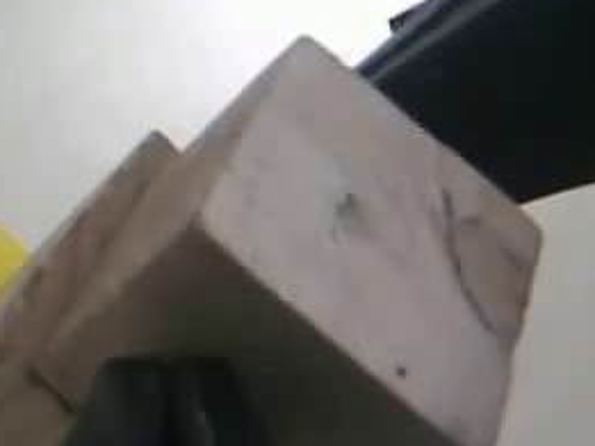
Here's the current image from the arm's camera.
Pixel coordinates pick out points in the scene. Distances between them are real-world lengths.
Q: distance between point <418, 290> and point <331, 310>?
1.2 cm
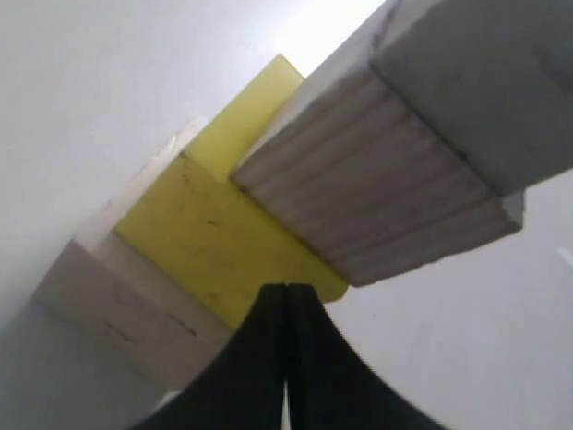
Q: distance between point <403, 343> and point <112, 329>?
21.4 cm
